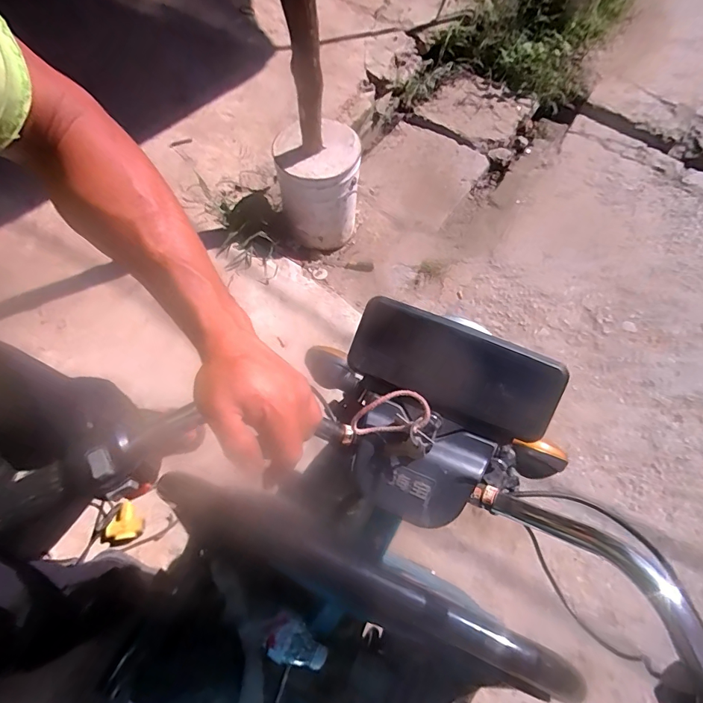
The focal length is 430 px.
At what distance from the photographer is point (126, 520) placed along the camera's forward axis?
3.595 feet

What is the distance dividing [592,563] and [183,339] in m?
1.455

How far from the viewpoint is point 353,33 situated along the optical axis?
225.3cm

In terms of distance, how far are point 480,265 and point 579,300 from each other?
418 millimetres

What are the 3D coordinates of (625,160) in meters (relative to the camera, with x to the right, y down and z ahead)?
(1.412, -0.986, 2.215)

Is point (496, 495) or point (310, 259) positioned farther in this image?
point (310, 259)

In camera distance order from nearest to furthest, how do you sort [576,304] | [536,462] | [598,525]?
[536,462], [598,525], [576,304]

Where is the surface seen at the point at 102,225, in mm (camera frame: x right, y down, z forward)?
(-212, -108, 366)

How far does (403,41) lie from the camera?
7.383 feet

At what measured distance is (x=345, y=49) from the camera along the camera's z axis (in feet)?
6.953

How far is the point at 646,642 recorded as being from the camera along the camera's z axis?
3.762 ft

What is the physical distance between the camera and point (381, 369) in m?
0.493

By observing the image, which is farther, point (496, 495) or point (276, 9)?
point (276, 9)

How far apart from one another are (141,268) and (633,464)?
161.2 centimetres

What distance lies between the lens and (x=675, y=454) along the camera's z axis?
4.837 feet

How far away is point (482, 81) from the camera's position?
2.399 meters

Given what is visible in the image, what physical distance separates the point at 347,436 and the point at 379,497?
7.3 cm

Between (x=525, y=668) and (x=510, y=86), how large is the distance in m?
2.776

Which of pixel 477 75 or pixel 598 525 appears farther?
pixel 477 75

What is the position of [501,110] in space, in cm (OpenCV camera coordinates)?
(83.6, -133.7, 239.1)

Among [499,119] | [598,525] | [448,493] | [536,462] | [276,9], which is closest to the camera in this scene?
[448,493]

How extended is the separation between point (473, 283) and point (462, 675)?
4.346 feet

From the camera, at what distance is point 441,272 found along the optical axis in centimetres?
175.1
